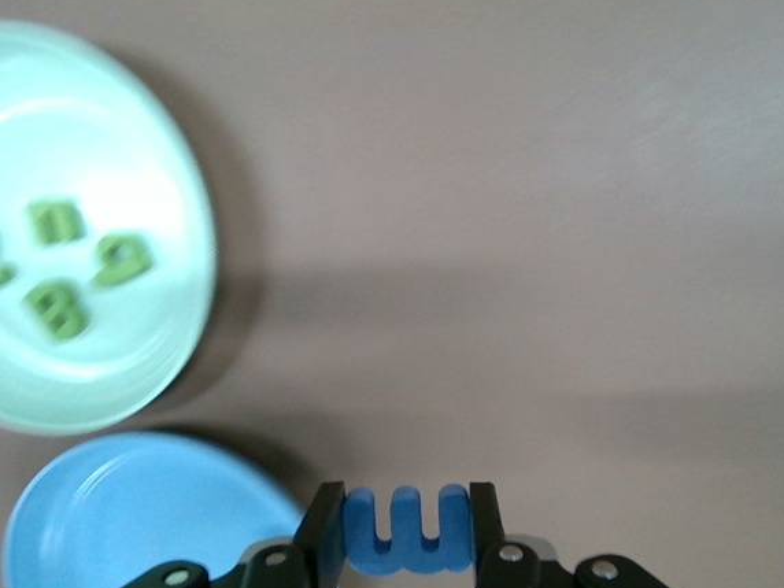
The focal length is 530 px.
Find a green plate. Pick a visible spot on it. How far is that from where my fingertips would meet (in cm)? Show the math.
Where the fingertips would meet: at (406, 507), depth: about 16.4 cm
Green plate: at (107, 237), depth: about 28.4 cm
Forward = object depth - fingertip depth = 28.4 - 16.4 = 12.0 cm
Right of the fingertips: about -16.9 cm
Down from the fingertips: about -10.1 cm
Straight-line distance = sqrt(forward^2 + right^2 + down^2) = sqrt(12.0^2 + (-16.9)^2 + (-10.1)^2) = 23.1 cm
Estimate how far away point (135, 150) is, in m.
0.273
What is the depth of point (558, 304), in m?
0.263
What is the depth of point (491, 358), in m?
0.272
